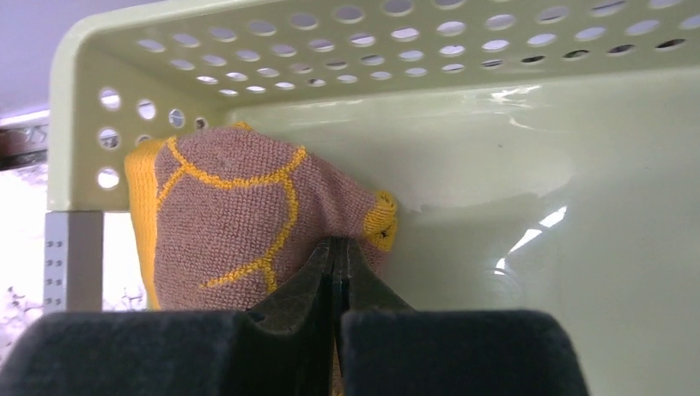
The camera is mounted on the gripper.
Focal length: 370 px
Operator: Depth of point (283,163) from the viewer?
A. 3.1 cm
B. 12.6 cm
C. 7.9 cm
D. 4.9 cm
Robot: B
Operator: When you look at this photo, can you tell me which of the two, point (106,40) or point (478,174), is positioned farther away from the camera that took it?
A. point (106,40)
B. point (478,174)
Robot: B
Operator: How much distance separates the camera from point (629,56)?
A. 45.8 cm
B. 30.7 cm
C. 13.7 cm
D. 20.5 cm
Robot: C
